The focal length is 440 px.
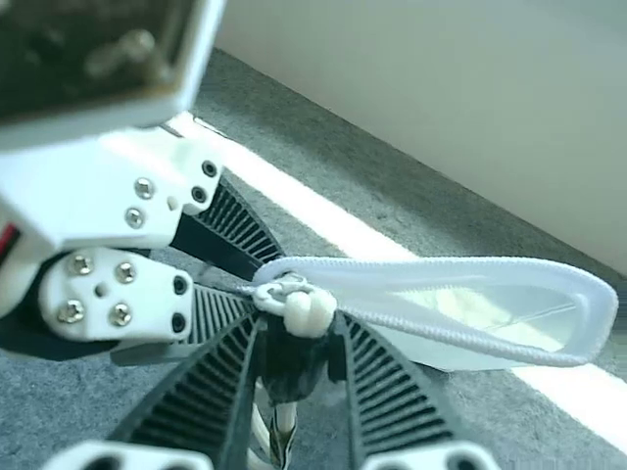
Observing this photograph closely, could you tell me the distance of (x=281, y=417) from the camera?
135 millimetres

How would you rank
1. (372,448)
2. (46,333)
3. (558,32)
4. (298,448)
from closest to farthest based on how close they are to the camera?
(372,448) → (46,333) → (298,448) → (558,32)

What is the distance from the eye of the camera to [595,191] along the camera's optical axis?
455 millimetres

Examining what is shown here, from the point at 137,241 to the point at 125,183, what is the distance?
0.016 meters

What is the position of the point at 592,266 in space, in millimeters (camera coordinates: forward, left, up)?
(475, -287, -33)

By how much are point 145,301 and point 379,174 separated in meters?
0.411

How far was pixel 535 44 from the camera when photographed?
1.384 feet

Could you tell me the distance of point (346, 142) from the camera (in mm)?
539

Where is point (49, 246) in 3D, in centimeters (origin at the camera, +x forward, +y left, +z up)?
(9.5, 5.9, -0.2)

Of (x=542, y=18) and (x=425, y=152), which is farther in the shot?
(x=425, y=152)

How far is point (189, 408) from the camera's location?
0.088m

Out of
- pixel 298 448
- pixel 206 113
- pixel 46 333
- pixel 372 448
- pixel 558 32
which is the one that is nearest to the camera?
pixel 372 448

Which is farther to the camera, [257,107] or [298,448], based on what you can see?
[257,107]

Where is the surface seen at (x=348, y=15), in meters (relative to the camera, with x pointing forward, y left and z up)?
(0.513, -0.028, 0.255)

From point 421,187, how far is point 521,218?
121mm

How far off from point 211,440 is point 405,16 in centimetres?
49.2

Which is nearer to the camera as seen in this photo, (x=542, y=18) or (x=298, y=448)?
(x=298, y=448)

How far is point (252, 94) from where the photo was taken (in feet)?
1.860

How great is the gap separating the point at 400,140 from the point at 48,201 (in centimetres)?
49.5

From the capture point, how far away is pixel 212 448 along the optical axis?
3.18 inches

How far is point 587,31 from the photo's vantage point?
0.393 metres

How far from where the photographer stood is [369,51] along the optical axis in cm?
51.9

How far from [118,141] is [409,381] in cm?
9.4
